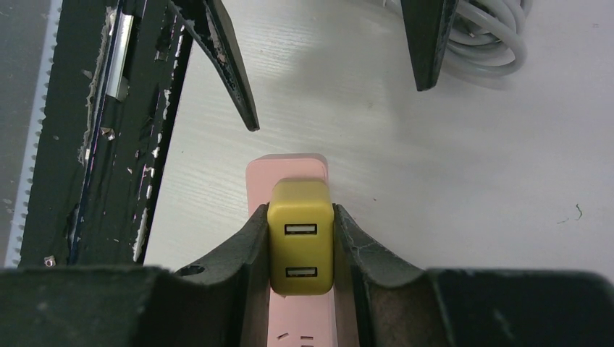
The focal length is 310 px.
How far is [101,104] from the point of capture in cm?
26.4

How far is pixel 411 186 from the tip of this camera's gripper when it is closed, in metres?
0.112

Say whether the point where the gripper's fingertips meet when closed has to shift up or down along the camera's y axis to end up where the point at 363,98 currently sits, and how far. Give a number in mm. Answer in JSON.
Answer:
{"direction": "up", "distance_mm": 73}

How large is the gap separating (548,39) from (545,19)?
0.046ft

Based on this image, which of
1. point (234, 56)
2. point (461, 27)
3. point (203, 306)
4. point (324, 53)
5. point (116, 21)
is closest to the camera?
point (203, 306)

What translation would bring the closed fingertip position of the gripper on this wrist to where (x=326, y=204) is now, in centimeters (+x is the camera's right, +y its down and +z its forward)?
(0.9, -0.5, -3.0)

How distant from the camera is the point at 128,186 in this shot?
0.264 m

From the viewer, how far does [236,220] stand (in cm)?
25.1

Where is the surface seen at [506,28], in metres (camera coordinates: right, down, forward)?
(0.116, -0.084, 0.179)

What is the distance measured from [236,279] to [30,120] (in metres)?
0.318

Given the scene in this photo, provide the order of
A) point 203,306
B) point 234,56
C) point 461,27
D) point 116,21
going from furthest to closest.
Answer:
point 116,21, point 461,27, point 234,56, point 203,306

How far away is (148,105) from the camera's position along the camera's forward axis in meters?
0.259

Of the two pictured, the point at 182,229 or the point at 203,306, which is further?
the point at 182,229

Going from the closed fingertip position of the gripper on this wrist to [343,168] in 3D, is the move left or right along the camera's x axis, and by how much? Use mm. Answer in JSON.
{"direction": "right", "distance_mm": 30}

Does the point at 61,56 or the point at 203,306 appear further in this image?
the point at 61,56

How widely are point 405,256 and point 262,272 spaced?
0.551 ft

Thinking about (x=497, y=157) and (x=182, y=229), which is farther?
(x=182, y=229)

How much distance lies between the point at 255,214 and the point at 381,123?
14.0cm

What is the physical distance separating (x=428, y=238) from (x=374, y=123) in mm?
94

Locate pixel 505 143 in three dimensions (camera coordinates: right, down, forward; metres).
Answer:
(0.140, -0.022, 0.218)

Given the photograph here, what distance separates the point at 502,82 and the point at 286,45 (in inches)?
6.21

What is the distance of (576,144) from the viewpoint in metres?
0.211

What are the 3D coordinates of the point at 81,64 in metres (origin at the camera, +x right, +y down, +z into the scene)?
(-0.191, -0.094, 0.264)

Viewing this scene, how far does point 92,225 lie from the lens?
0.270 meters

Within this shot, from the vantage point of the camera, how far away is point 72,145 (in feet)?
0.879

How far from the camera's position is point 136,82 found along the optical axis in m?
0.260

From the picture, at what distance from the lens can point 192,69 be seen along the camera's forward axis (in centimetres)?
25.3
